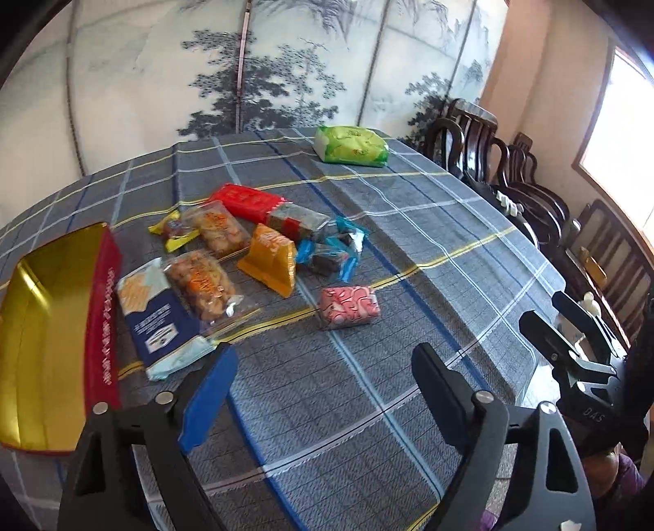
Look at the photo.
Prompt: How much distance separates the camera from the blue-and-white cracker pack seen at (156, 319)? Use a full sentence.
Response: The blue-and-white cracker pack seen at (156, 319) sits 177 millimetres from the camera.

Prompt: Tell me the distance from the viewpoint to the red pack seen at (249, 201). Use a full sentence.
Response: The red pack seen at (249, 201) has a depth from the camera of 306 millimetres.

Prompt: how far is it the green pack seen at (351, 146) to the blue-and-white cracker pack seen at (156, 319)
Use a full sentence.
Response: The distance separating the green pack seen at (351, 146) and the blue-and-white cracker pack seen at (156, 319) is roughly 425 millimetres.

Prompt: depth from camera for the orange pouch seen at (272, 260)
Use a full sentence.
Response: The camera is separated from the orange pouch seen at (272, 260) by 231 millimetres.

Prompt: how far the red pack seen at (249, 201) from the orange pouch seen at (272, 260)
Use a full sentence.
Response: The 3D distance between the red pack seen at (249, 201) and the orange pouch seen at (272, 260) comes to 123 millimetres.

